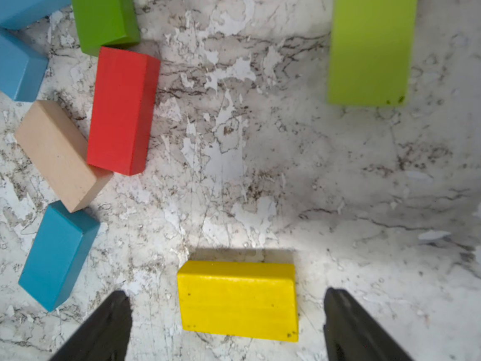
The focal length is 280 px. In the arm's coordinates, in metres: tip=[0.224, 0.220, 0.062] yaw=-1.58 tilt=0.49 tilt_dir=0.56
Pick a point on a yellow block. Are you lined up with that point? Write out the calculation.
Yellow block: pixel (237, 297)
Spot straight below the gripper: (252, 243)
Offset right in the image ~ -0.005 m
Offset up in the image ~ -0.021 m
Image right, in the arm's axes = (cos(yaw), sin(yaw)) = (cos(-1.58), sin(-1.58)) = (-0.009, -1.000)
Image up, in the arm's axes = (-sin(yaw), cos(yaw)) = (1.000, -0.009)
Move = offset right * image right + offset up * image up = -0.005 * (-0.009, -1.000) + (-0.021) * (1.000, -0.009) = (-0.021, 0.005) m
Target = tip + move = (0.224, 0.220) + (-0.021, 0.005) = (0.203, 0.225) m
Length of the move = sqrt((-0.021)**2 + 0.005**2) = 0.022 m
Lined up (within 0.02 m)? 0.022 >= 0.02, so no
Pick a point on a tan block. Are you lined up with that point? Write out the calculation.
Tan block: pixel (50, 138)
Spot straight below the gripper: (252, 243)
Offset right in the image ~ -0.117 m
Offset up in the image ~ 0.051 m
Image right, in the arm's axes = (cos(yaw), sin(yaw)) = (cos(-1.58), sin(-1.58)) = (-0.009, -1.000)
Image up, in the arm's axes = (-sin(yaw), cos(yaw)) = (1.000, -0.009)
Move = offset right * image right + offset up * image up = -0.117 * (-0.009, -1.000) + 0.051 * (1.000, -0.009) = (0.052, 0.117) m
Target = tip + move = (0.224, 0.220) + (0.052, 0.117) = (0.276, 0.337) m
Length of the move = sqrt(0.052**2 + 0.117**2) = 0.128 m
Lined up (within 0.02 m)? 0.128 >= 0.02, so no
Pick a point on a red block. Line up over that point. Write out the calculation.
Red block: pixel (125, 89)
Spot straight below the gripper: (252, 243)
Offset right in the image ~ -0.066 m
Offset up in the image ~ 0.075 m
Image right, in the arm's axes = (cos(yaw), sin(yaw)) = (cos(-1.58), sin(-1.58)) = (-0.009, -1.000)
Image up, in the arm's axes = (-sin(yaw), cos(yaw)) = (1.000, -0.009)
Move = offset right * image right + offset up * image up = -0.066 * (-0.009, -1.000) + 0.075 * (1.000, -0.009) = (0.076, 0.065) m
Target = tip + move = (0.224, 0.220) + (0.076, 0.065) = (0.300, 0.285) m
Length of the move = sqrt(0.076**2 + 0.065**2) = 0.100 m
Already lined up (within 0.02 m)? 0.100 >= 0.02, so no
